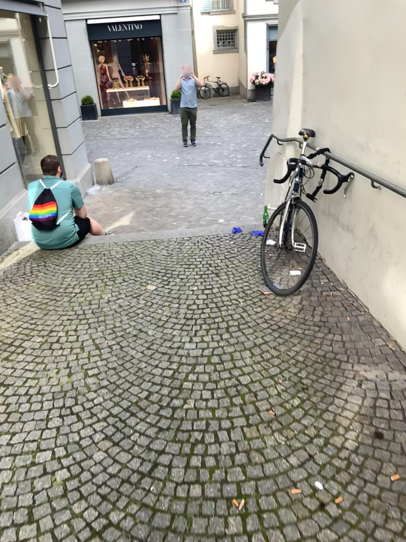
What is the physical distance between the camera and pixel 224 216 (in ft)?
16.4

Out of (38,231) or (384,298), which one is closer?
(384,298)

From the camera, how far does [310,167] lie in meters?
3.25

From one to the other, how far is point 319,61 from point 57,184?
2535 millimetres

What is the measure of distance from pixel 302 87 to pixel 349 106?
121 centimetres

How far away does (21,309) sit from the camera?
3.24m

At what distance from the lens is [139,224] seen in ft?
16.1

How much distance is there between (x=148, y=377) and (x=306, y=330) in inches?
39.1

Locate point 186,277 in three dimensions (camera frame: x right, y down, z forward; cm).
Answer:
(-13, 10, 361)

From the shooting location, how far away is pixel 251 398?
2.21 metres

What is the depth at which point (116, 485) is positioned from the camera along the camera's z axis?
5.84 feet

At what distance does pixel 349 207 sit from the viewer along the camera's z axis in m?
2.99

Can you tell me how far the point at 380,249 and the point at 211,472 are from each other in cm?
157

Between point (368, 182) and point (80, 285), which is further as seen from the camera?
point (80, 285)

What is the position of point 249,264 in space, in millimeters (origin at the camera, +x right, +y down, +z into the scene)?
(394, -4, 3758)

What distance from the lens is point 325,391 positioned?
220 centimetres

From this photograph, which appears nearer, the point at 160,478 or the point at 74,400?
the point at 160,478

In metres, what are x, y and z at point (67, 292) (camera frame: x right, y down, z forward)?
(-1.03, 0.21, 3.47)

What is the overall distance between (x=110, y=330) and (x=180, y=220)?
2263 mm

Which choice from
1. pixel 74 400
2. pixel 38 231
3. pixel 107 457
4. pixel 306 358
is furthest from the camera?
pixel 38 231

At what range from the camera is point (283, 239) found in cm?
385

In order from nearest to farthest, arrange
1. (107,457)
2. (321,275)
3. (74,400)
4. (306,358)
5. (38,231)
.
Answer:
(107,457) < (74,400) < (306,358) < (321,275) < (38,231)

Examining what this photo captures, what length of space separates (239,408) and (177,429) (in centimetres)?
31
